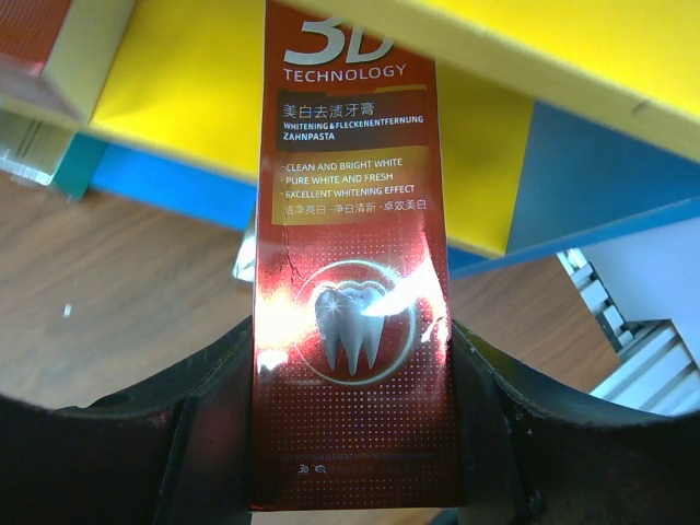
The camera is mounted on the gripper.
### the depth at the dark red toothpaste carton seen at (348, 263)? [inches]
It's about 4.7 inches away.

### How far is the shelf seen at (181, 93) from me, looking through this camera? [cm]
Close to 20.1 centimeters.

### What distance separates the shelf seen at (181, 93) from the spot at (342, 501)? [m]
approx 0.187 meters

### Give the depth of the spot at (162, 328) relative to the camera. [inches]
About 12.5 inches.

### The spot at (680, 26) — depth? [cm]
About 9.2 centimeters from the camera.

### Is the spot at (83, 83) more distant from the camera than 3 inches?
yes

